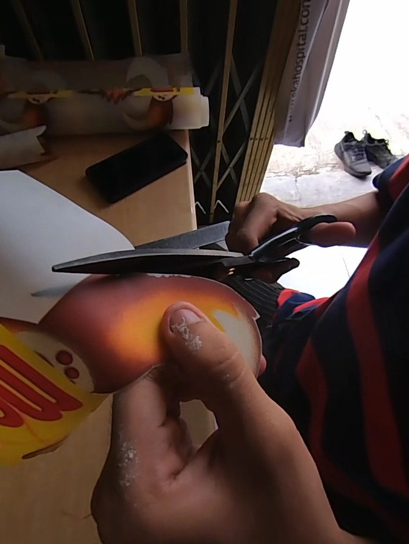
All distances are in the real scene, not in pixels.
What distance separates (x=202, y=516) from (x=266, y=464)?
2.4 centimetres

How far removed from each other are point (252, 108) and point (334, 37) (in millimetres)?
282

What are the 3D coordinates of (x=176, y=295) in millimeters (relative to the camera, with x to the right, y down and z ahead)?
(-11, 10, 124)

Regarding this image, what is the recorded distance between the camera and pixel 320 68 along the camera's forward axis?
67.1cm

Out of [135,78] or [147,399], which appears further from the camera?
[135,78]

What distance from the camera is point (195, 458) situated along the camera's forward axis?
101 millimetres

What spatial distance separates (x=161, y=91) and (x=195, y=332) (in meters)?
0.493

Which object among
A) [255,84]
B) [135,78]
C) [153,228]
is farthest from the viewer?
[255,84]

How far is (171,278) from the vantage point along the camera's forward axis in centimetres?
12.7

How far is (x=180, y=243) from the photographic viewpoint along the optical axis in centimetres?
44.2

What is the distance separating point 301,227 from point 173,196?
28.8 centimetres

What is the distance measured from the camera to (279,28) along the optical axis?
716 millimetres

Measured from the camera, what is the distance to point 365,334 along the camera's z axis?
10.96 inches

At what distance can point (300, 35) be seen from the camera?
0.591 metres

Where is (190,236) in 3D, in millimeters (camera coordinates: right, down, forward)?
(-20, -51, 447)

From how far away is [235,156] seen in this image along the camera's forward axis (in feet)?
3.388

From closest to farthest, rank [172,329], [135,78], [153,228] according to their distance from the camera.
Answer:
[172,329], [153,228], [135,78]

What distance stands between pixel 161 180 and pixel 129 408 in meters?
0.441

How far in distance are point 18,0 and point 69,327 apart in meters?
0.842

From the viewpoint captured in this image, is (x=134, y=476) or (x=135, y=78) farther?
(x=135, y=78)

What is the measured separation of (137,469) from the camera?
91mm

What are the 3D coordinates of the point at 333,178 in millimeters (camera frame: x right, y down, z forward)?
(641, -464, 1520)

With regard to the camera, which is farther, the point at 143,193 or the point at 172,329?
the point at 143,193
